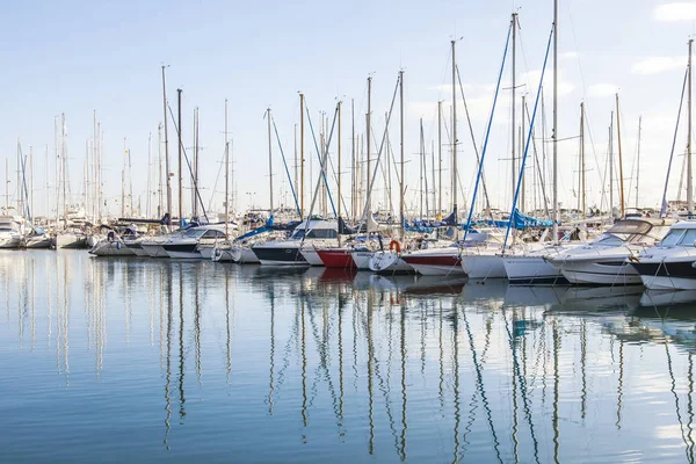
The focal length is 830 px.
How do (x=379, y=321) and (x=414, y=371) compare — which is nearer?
(x=414, y=371)

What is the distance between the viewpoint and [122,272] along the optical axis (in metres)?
45.7

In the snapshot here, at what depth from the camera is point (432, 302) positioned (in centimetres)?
2855

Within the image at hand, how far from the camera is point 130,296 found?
105 ft

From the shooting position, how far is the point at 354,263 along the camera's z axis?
4372 centimetres

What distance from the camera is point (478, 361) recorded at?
17578 millimetres

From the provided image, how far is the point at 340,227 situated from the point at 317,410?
1251 inches

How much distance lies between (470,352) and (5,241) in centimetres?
6688

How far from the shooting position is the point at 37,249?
75.8m

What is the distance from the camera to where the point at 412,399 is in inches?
551

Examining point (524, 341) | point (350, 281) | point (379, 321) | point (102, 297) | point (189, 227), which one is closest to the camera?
point (524, 341)

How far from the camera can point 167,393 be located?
1451 centimetres

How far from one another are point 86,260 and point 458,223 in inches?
1096

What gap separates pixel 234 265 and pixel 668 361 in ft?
117

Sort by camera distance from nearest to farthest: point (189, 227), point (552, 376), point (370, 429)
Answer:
1. point (370, 429)
2. point (552, 376)
3. point (189, 227)

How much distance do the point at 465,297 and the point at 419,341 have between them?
398 inches

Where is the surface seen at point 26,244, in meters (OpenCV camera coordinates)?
(-29.85, 1.13, 77.31)

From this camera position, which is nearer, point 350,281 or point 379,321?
point 379,321

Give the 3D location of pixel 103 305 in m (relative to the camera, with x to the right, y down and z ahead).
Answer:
(-8.42, 2.54, 28.75)

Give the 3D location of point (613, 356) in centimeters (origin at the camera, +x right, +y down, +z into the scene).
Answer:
(562, 265, 1769)

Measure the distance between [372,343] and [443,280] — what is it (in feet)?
58.1

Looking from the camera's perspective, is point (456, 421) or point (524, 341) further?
point (524, 341)

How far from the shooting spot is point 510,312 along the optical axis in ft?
83.3
